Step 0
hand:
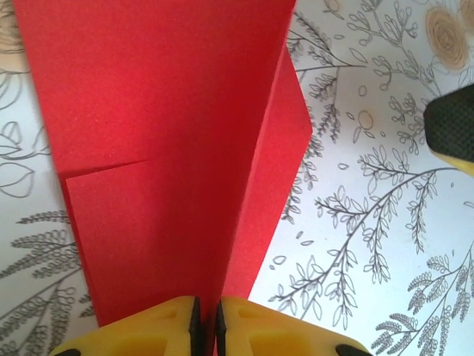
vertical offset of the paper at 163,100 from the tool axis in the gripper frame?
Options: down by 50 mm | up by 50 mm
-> up by 50 mm
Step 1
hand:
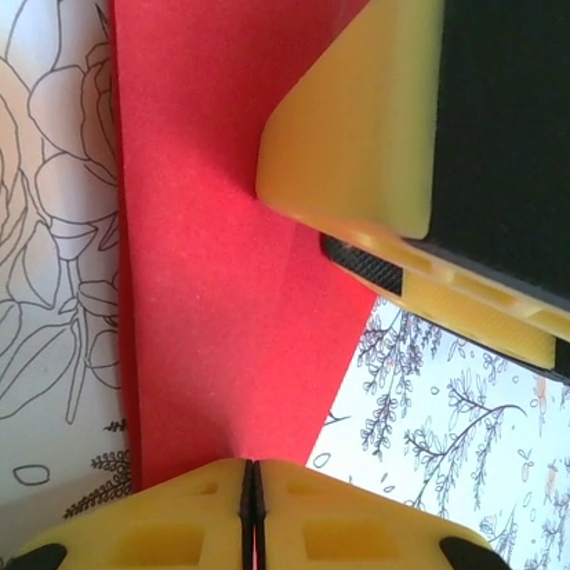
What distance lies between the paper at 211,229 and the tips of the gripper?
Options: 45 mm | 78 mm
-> 45 mm
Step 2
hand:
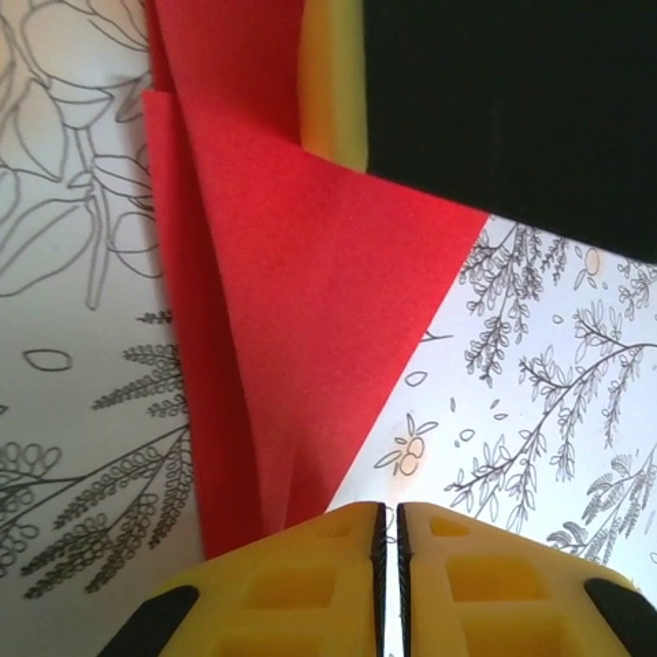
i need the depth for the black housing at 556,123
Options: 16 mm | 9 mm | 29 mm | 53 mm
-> 53 mm
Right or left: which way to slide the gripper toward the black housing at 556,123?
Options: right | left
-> right
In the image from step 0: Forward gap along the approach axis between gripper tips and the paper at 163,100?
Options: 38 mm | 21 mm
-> 38 mm
